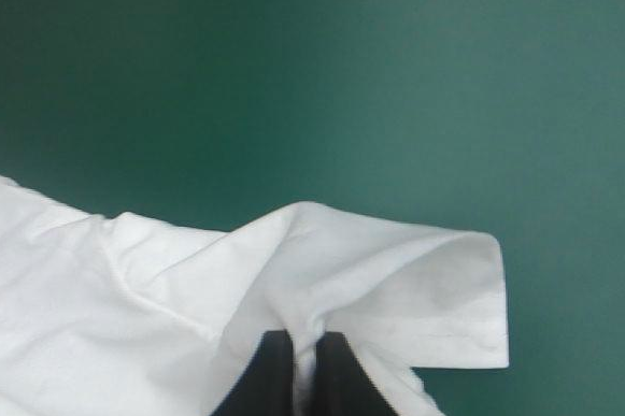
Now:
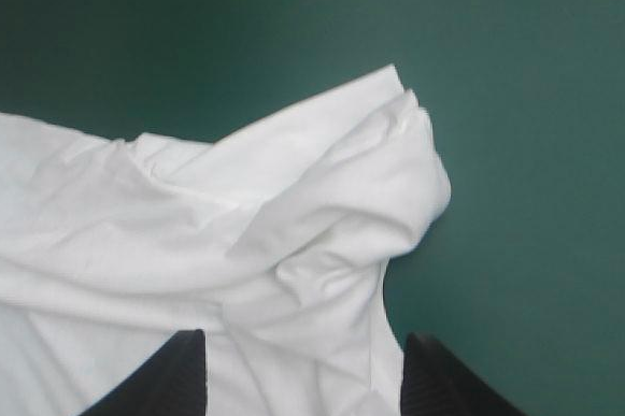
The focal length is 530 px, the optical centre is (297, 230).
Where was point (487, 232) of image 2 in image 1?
[591, 388]
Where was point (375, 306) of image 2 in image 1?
out of view
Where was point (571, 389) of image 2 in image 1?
out of view
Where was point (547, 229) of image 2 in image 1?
out of view
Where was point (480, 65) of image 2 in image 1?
[596, 139]
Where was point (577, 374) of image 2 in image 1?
out of view
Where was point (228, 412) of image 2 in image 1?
out of view
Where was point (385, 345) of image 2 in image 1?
out of view
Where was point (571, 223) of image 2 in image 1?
out of view
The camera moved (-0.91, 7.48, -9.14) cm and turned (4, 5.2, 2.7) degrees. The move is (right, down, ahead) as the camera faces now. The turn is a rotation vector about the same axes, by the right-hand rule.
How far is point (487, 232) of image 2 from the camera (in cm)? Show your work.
Same point in image 1: (591, 388)
Lens distortion: small
With the camera's turn undone = (591, 388) rotated by (-4, -5.2, -2.7) degrees = (544, 408)
Disparity in y = 408 - 232 = 176 px
Pixels from centre = 408 - 230 = 178 px
Depth = (focal length · move down - pixels from centre · move ahead) / disparity = (530 · 7.48 - 178 · (-9.14)) / 176 = (3964.4 - (-1626.92)) / 176 = 5591.32 / 176 = 31.8 cm
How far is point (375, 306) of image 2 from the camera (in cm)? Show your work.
Same point in image 1: out of view, so can't triangulate
Depth by eye ≈ 32.7 cm
